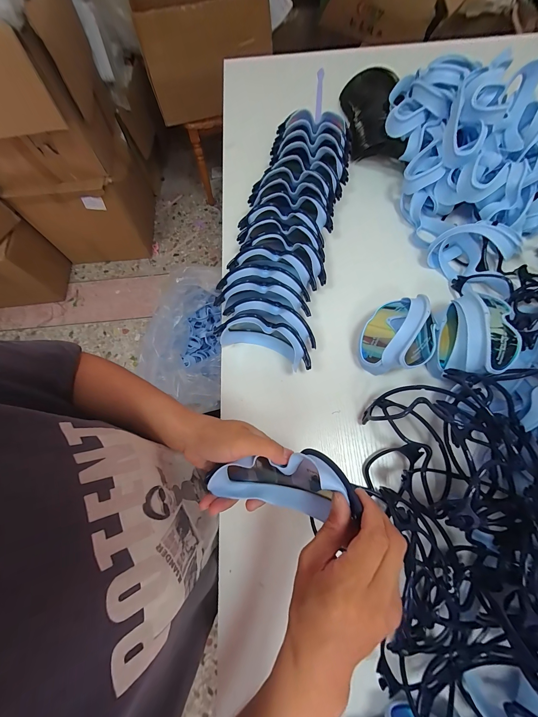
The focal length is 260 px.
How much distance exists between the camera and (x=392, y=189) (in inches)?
20.97

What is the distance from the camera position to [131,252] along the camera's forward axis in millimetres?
1446

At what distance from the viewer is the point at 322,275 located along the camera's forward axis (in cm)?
43.1

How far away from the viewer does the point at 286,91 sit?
3.040ft

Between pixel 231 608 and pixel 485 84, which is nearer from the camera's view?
pixel 231 608

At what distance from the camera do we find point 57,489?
178 mm

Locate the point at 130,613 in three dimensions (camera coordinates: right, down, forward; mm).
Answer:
(-90, 166, 172)

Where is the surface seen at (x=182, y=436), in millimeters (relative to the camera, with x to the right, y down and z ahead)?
(-87, 79, 265)

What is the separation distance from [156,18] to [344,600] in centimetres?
152.8

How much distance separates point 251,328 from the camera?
427mm

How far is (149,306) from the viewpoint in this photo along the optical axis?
1370 mm

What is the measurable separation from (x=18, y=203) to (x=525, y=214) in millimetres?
1704

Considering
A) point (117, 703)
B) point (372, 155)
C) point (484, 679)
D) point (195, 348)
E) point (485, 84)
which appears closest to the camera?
point (117, 703)

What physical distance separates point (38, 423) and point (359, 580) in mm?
250

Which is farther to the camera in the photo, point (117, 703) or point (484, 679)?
point (484, 679)

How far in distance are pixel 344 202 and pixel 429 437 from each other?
0.454 metres

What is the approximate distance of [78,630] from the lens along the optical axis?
0.147 meters

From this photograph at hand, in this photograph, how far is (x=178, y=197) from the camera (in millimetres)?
1658

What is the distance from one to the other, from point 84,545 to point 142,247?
155.7cm

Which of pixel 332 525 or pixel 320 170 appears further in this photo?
pixel 320 170

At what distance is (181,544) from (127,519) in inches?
2.26

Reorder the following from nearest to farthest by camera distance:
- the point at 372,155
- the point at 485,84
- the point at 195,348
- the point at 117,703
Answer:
1. the point at 117,703
2. the point at 485,84
3. the point at 372,155
4. the point at 195,348

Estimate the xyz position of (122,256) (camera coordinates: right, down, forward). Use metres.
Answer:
(-0.815, -0.565, 1.465)
